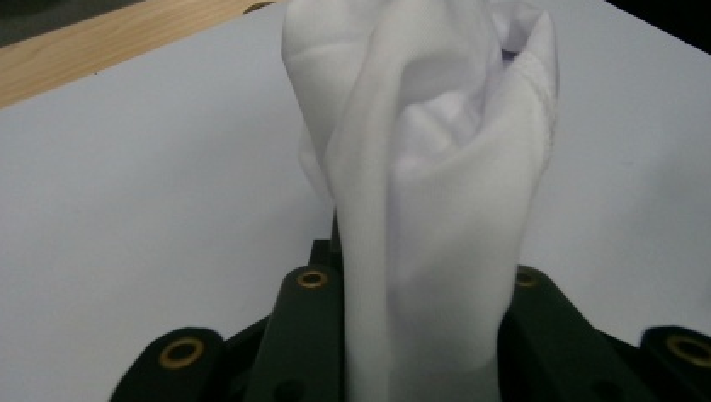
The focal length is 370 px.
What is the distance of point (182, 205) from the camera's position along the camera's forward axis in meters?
0.201

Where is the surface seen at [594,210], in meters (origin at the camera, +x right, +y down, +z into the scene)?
(0.142, 0.006, 0.218)

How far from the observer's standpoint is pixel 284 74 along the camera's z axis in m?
0.260

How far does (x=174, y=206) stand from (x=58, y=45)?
0.667 ft

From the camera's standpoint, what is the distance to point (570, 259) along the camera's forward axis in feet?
0.657

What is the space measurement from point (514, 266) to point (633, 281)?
0.574 ft

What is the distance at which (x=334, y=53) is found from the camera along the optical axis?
82 mm

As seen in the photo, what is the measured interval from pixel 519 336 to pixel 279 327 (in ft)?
0.136

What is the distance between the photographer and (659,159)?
0.243 metres

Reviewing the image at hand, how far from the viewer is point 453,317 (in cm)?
6.9

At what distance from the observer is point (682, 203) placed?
0.225 m

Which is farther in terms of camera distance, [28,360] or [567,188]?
[567,188]

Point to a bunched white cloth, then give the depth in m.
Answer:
[431,166], 0.071 m

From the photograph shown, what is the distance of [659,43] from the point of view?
1.029 feet

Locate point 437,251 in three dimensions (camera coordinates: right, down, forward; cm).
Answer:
(1.5, 0.9, 6.9)

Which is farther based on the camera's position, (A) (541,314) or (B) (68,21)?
(B) (68,21)

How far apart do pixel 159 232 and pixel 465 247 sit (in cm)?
17.4

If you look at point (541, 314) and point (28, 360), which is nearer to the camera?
point (541, 314)
